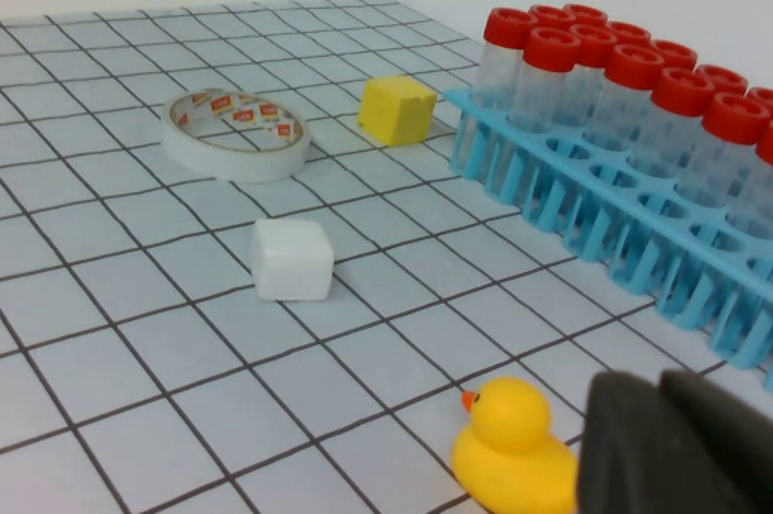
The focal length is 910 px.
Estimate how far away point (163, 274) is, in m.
0.435
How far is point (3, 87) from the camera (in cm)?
58.8
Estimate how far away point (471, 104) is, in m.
0.545
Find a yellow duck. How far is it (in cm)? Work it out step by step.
Position in the image: (516, 453)
Edge pixels: (461, 482), (555, 437)
Span in the image = sqrt((555 - 461)^2 + (482 - 437)^2) = 104 px
True span: about 3.8 cm
Distance = focal length * true span / span in the image = 910 * 3.8 / 104 = 33.2 cm
